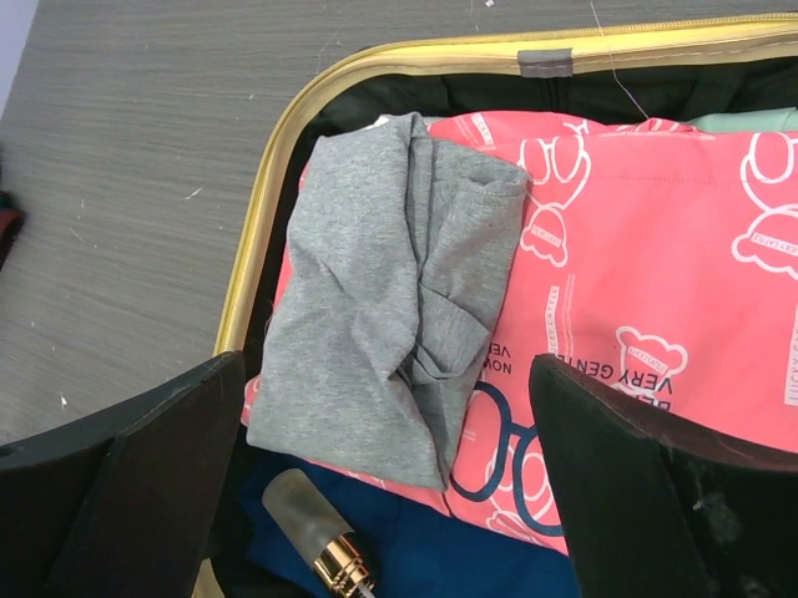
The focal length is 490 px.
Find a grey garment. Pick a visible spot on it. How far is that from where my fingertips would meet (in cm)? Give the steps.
Where the fingertips would meet: at (385, 363), depth ≈ 14.9 cm
Grey garment: at (405, 223), depth ≈ 26.8 cm
Ahead = object depth - fingertip depth = 26.8 - 14.9 = 11.9 cm
Right of the fingertips ≈ 1.0 cm
Down from the fingertips ≈ -6.2 cm
Distance = sqrt(ahead^2 + right^2 + down^2) = sqrt(11.9^2 + 1.0^2 + (-6.2)^2) = 13.5 cm
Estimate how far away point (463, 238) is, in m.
0.26
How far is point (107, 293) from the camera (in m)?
0.57
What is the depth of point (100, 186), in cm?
60.8
